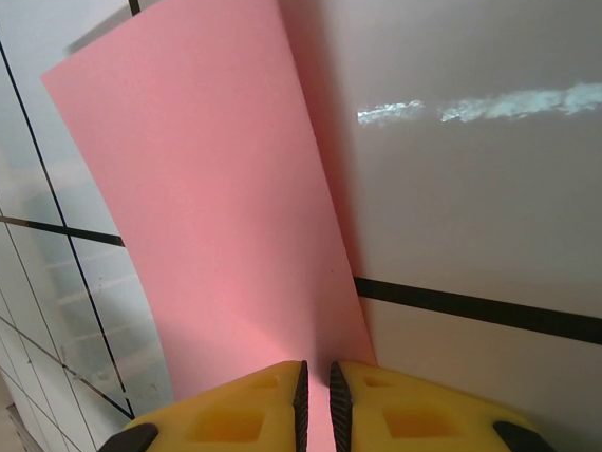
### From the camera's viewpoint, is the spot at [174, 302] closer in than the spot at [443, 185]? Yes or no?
no

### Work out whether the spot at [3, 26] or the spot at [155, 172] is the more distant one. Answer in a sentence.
The spot at [3, 26] is more distant.

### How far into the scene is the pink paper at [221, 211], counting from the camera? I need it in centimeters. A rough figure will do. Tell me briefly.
About 10 cm from the camera.

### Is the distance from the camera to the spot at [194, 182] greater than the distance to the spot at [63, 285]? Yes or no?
no

